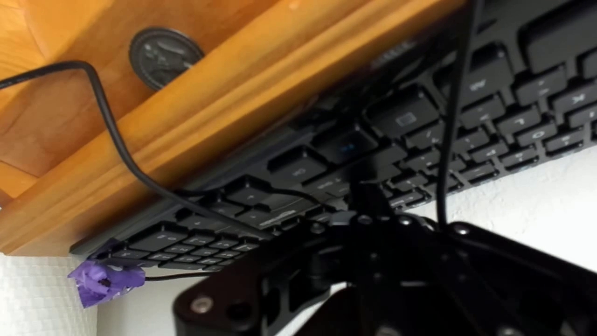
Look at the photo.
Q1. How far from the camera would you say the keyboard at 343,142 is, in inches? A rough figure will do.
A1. 5 inches

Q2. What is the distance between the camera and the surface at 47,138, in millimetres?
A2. 194 millimetres

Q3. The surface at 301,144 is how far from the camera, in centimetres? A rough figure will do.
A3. 13 centimetres

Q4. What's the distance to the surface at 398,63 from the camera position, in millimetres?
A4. 102 millimetres

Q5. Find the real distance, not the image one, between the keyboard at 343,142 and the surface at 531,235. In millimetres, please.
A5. 244 millimetres

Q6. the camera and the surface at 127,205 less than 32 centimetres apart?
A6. yes

